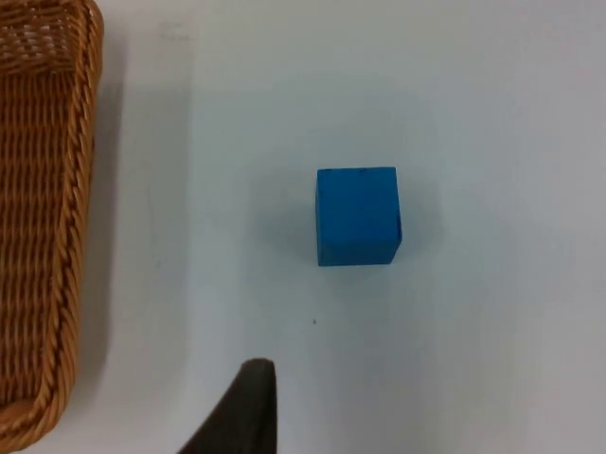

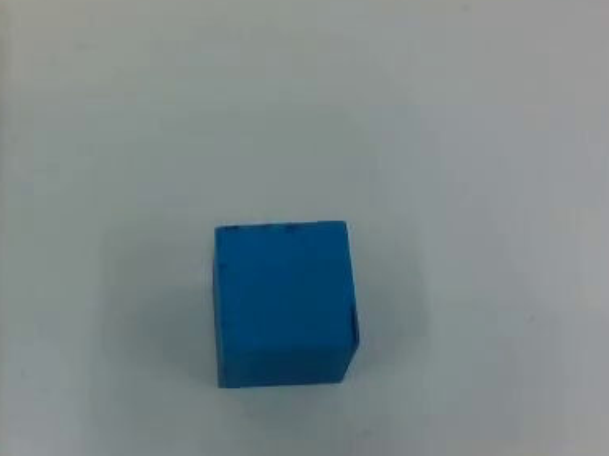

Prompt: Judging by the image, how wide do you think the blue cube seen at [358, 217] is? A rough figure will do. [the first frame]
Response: approx. 5 cm

